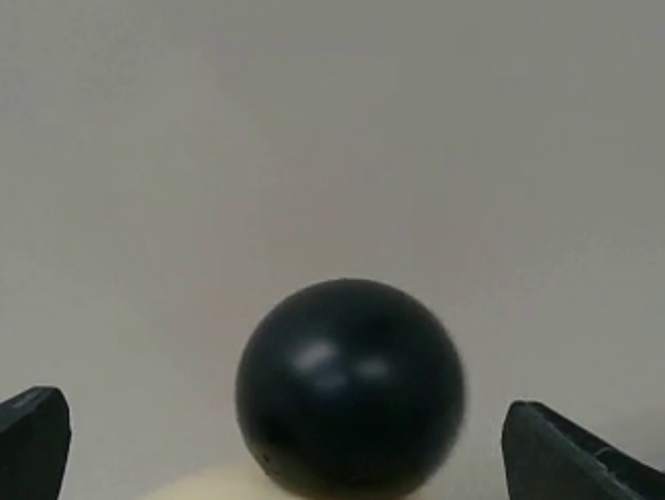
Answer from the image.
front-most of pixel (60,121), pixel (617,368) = pixel (60,121)
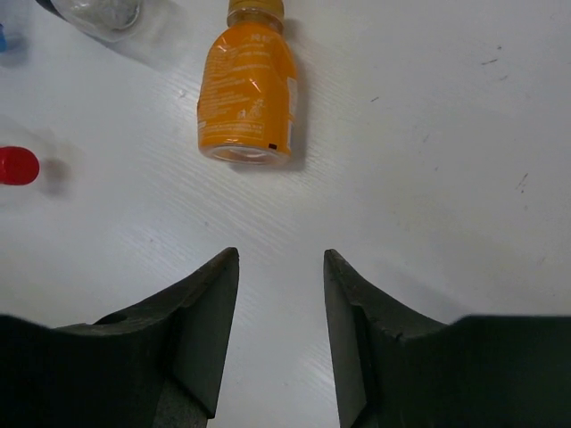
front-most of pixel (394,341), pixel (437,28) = pixel (394,341)
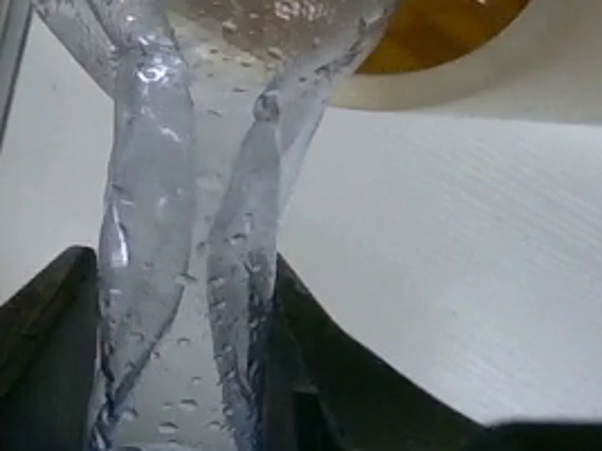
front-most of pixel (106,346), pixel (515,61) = pixel (106,346)
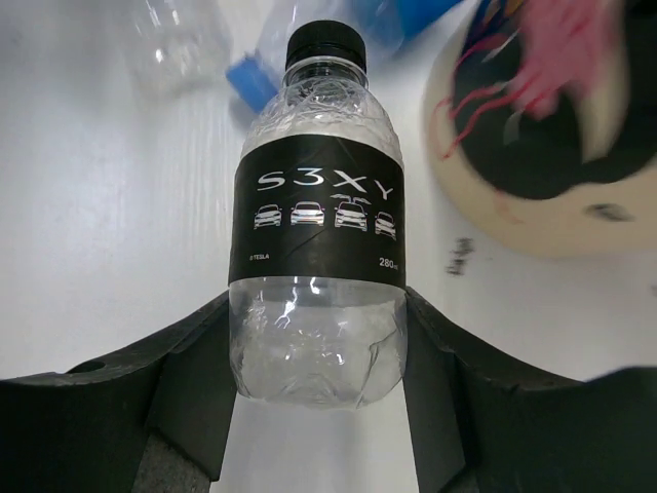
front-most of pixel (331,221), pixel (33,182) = pixel (331,221)
